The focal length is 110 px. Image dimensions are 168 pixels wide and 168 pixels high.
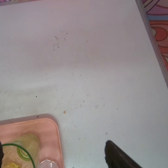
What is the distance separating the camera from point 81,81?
34.4cm

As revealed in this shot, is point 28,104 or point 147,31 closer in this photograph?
point 28,104

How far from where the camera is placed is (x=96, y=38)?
0.394 metres

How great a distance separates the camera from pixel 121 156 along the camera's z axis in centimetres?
8.7

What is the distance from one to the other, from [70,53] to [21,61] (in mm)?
161

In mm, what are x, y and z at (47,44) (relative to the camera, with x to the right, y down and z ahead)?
(-121, -124, 344)

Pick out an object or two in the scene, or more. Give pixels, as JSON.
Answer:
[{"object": "tall green glass", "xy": [21, 156]}]

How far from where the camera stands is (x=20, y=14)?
1.129 feet

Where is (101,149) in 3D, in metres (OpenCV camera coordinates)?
(0.043, 0.168, 0.316)

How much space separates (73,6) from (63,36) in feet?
0.403

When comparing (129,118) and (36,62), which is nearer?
(36,62)

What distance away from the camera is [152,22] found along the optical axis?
488 millimetres

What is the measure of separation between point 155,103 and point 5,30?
0.525 m

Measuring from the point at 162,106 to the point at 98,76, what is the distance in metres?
0.199

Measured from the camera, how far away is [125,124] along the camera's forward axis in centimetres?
35.0

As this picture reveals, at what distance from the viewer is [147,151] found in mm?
349

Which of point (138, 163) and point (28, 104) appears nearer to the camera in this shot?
point (28, 104)

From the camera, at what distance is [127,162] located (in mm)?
82
